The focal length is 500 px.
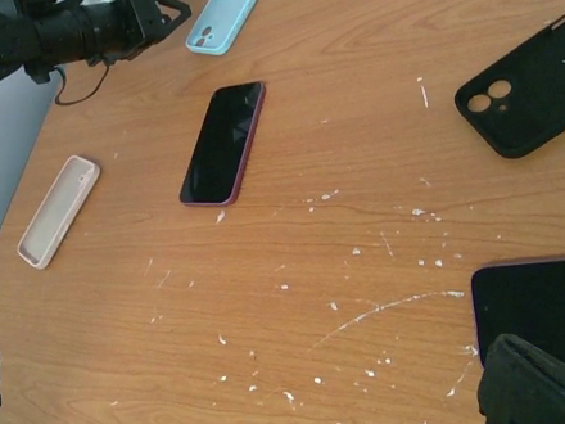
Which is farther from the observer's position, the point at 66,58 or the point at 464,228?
the point at 66,58

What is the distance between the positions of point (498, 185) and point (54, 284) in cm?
49.5

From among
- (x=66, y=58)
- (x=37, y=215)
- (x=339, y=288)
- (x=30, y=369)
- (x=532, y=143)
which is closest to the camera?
(x=532, y=143)

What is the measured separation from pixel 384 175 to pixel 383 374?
0.15 meters

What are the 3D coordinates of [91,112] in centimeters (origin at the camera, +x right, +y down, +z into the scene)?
(-28.2, -14.7, 71.3)

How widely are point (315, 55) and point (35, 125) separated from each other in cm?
57.7

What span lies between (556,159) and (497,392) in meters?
0.31

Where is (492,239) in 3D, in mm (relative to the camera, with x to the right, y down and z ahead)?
(143, 18, 360)

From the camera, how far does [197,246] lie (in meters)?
0.50

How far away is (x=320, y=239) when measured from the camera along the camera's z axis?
0.43m

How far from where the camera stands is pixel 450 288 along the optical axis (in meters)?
0.36

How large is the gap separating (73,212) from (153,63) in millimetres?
232

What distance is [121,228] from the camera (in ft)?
1.87

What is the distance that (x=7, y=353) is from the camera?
588mm

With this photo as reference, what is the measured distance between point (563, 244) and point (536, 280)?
0.03 m

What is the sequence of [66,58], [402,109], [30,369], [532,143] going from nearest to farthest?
[532,143] < [402,109] < [66,58] < [30,369]

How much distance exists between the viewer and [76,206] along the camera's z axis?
2.041 ft

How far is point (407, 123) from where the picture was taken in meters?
0.43

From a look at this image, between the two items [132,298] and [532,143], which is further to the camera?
[132,298]

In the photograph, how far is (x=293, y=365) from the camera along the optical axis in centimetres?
39.9

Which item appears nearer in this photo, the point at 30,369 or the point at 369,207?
the point at 369,207

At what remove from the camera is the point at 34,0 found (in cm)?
45.1

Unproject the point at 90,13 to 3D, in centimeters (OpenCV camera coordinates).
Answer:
(-20.3, -21.0, 50.1)
